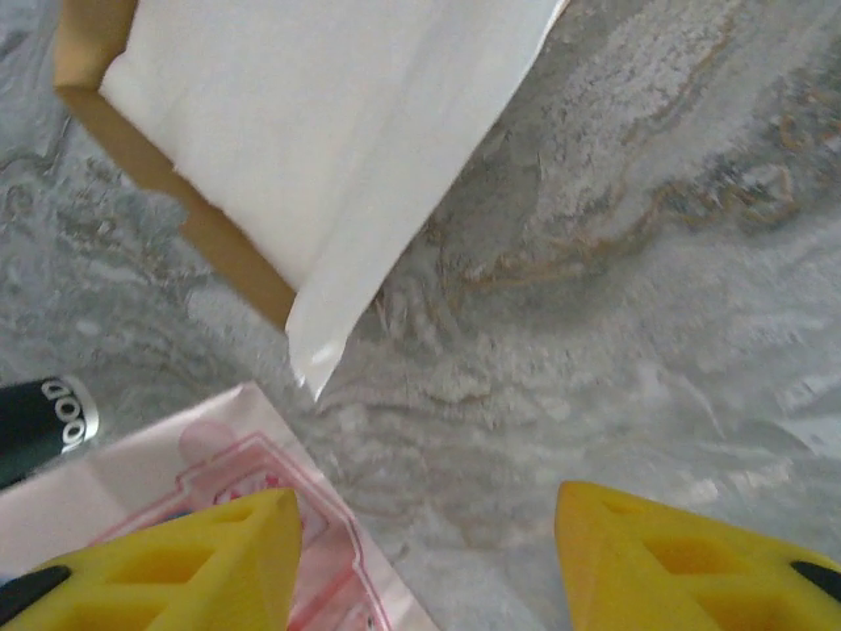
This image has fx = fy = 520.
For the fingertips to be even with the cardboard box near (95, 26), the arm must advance 9.9 inches.
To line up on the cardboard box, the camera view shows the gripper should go up.
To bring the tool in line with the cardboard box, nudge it left.
